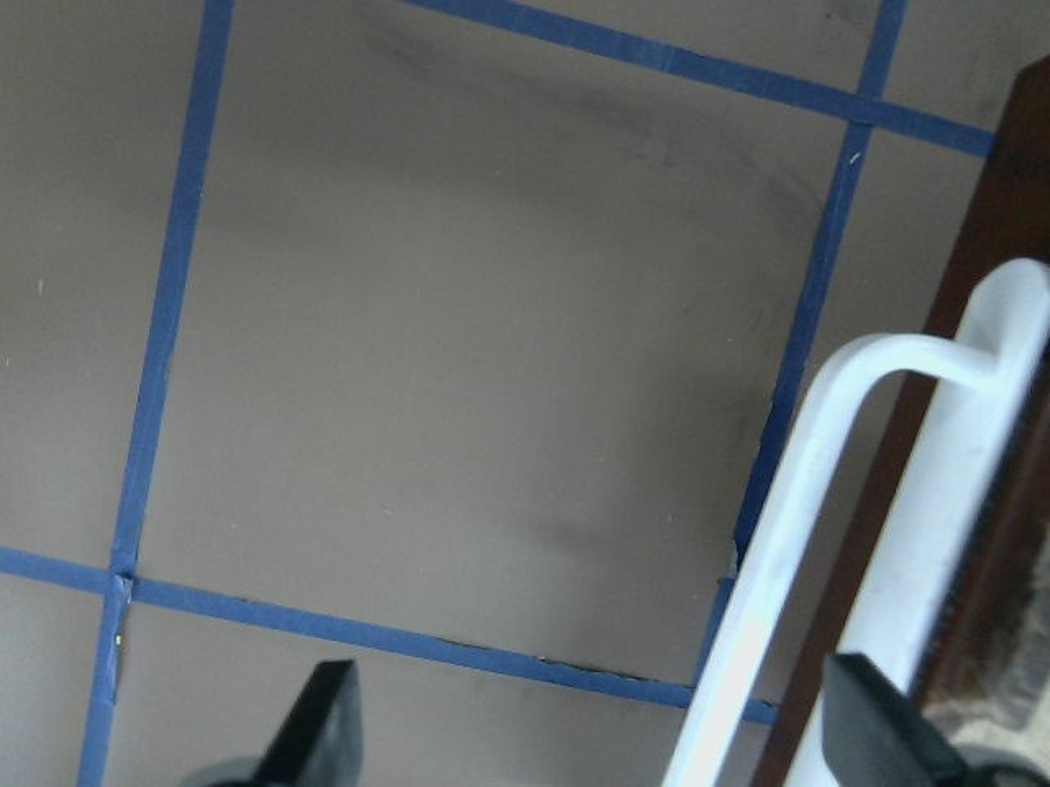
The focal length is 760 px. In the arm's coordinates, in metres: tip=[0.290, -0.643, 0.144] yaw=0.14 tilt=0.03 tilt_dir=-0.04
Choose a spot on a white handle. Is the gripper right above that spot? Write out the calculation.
White handle: at (990, 361)
Where the gripper would land: (548, 505)
Offset right in the picture ≈ 0.083 m
Offset up in the picture ≈ 0.065 m
Picture right, in the arm's axes = (cos(yaw), sin(yaw)) = (cos(0.14), sin(0.14)) = (0.990, 0.140)
Picture up, in the arm's axes = (-sin(yaw), cos(yaw)) = (-0.140, 0.990)
Move = offset right × picture right + offset up × picture up = 0.083 × (0.990, 0.140) + 0.065 × (-0.140, 0.990) = (0.073, 0.076) m
Goal = tip + move = (0.290, -0.643) + (0.073, 0.076) = (0.363, -0.567) m
Distance to move = √(0.073² + 0.076²) = 0.105 m
Lined up (within 0.02 m)? 0.105 ≥ 0.02, so no
